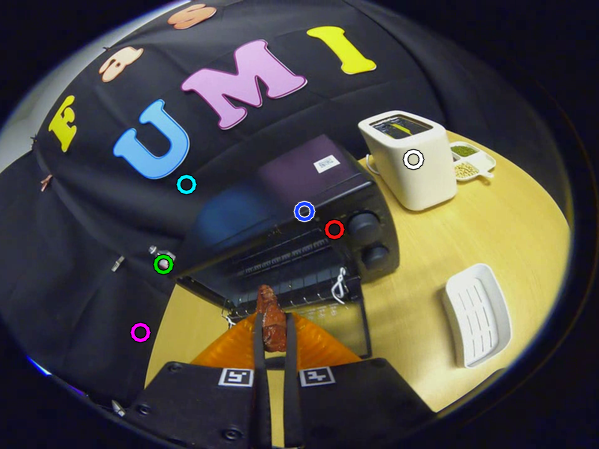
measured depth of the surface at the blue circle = 197 millimeters.
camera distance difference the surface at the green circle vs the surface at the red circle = 314 millimeters.
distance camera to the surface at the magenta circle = 544 millimeters.
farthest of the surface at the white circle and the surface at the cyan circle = The surface at the cyan circle.
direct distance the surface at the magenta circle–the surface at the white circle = 1094 millimeters.
